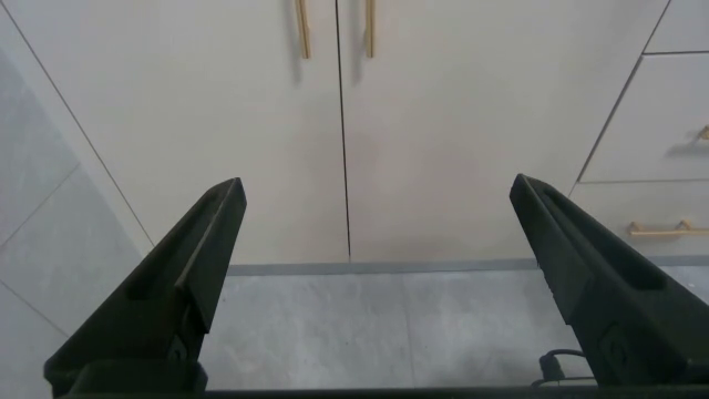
Depth to the cabinet doors located at [444, 122], please. No need to be exact. Use a full sentence. -> The camera's distance to the cabinet doors located at [444, 122] comes out to 556mm.
What margin of depth does the spot at pixel [453, 321] have over the spot at pixel [28, 300]? No need to be exact. Use a full sentence. -> From the viewpoint, the spot at pixel [453, 321] is farther than the spot at pixel [28, 300] by approximately 292mm.
Which one is deeper in the image, the spot at pixel [50, 95] or the spot at pixel [685, 197]? Use a full sentence. -> Of the spot at pixel [685, 197] and the spot at pixel [50, 95], the more distant from the viewpoint is the spot at pixel [685, 197].
The spot at pixel [655, 196] is how far from the camera? No need to be exact. Use a full sentence. -> Along the camera's viewing axis, the spot at pixel [655, 196] is 659mm out.
